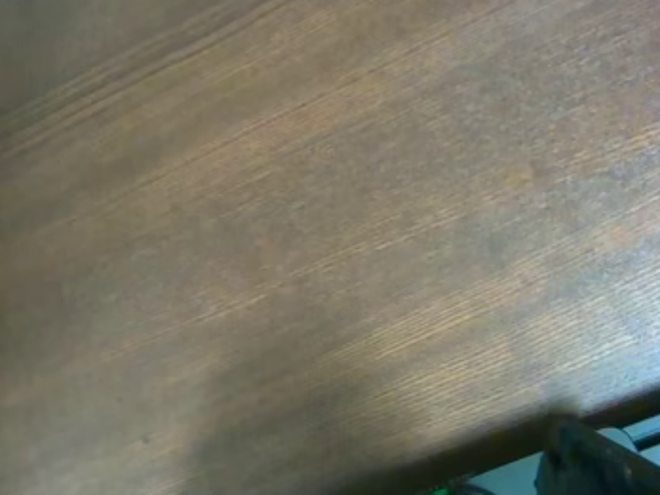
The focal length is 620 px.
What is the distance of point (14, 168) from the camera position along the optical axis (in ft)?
1.458

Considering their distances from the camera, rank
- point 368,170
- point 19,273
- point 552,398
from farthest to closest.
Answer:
point 19,273, point 368,170, point 552,398

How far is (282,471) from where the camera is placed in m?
0.391

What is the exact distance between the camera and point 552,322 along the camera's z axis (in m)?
0.378

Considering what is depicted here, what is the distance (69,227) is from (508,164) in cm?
30.2

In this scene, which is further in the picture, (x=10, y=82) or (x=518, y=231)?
(x=10, y=82)

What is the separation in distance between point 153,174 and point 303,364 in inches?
6.63

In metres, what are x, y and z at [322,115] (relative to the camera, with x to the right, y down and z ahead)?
(-0.006, -0.088, 0.411)

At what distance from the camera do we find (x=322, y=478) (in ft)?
1.269

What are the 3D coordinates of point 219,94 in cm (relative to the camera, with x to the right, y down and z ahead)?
(-7.8, -10.8, 42.5)

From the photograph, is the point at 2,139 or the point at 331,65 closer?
the point at 331,65

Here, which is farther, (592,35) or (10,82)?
(10,82)

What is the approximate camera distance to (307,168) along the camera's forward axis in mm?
409

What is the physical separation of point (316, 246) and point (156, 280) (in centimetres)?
11.4

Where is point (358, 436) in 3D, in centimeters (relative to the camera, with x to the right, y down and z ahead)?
(1.6, 11.5, 38.6)

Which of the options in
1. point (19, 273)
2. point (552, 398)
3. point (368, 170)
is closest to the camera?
point (552, 398)

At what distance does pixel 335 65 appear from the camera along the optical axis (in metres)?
0.414

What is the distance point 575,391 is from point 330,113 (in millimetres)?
221

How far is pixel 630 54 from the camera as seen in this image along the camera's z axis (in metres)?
0.387

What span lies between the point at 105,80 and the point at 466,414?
33.7 cm

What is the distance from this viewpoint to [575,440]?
94 mm

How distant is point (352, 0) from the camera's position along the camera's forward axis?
0.417m

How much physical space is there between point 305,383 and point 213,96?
0.673 ft
